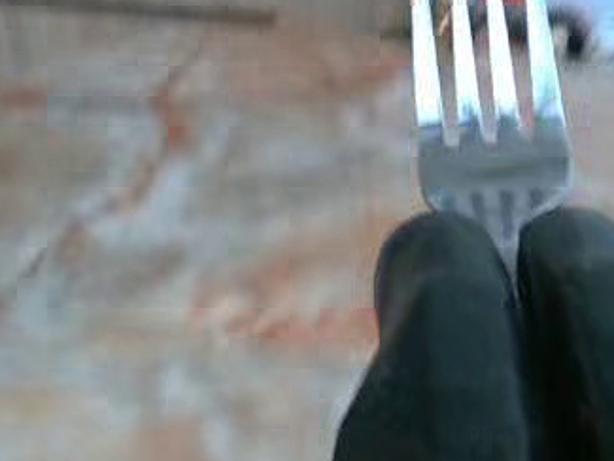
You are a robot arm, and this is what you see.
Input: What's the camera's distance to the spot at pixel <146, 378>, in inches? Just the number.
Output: 11.6
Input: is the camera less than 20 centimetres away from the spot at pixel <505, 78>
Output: yes
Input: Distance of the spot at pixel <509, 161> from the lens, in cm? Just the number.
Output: 10.9
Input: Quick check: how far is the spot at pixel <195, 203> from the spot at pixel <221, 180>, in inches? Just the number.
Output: 1.5
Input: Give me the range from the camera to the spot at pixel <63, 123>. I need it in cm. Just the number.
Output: 59.0
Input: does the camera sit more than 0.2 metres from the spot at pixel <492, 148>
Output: no
